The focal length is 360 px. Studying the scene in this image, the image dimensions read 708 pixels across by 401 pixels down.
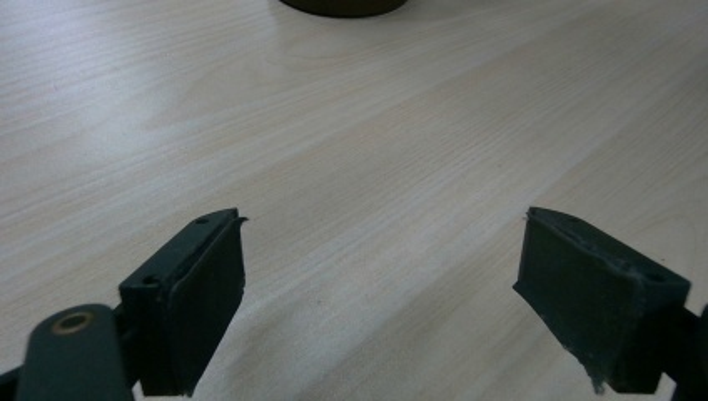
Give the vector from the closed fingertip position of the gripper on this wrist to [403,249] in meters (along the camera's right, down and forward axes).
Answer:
(0.009, 0.011, 0.023)

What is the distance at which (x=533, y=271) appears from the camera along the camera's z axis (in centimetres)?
9.1

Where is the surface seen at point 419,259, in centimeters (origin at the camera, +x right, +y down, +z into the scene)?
(2.5, 2.2, 13.5)

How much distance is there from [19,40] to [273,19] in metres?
0.14

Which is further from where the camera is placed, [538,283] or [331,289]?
[331,289]

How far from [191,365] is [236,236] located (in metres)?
0.03

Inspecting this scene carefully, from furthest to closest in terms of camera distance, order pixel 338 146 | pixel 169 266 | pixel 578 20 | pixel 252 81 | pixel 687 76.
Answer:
pixel 578 20 > pixel 687 76 > pixel 252 81 > pixel 338 146 > pixel 169 266

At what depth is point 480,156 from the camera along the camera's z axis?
17.1 cm

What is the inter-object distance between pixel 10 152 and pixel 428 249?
176 mm

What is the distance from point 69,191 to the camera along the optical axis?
14.0 cm

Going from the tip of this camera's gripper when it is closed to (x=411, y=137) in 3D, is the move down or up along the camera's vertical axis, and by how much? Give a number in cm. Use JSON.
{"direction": "up", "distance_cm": 3.8}

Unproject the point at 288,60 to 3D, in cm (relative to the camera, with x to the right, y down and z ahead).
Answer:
(-3.7, -7.9, 20.4)

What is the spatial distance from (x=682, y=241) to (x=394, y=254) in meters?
0.12

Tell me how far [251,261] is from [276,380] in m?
0.04

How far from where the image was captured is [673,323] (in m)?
0.06

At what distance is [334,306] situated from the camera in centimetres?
12.2

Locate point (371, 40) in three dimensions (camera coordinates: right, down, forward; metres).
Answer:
(0.011, -0.099, 0.224)

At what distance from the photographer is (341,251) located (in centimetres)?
13.5

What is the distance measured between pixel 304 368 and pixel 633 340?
83 mm

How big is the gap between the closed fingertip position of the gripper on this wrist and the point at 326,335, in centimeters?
4.0

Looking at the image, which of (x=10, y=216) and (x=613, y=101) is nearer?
(x=10, y=216)

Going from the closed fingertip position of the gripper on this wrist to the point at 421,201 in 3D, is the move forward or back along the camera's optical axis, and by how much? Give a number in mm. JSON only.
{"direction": "forward", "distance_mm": 38}

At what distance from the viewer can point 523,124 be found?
187 millimetres

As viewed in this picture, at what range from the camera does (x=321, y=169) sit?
0.517 ft

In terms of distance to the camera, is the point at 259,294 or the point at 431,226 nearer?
the point at 259,294

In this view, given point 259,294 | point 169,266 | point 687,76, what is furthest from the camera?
point 687,76

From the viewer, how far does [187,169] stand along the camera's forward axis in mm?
152
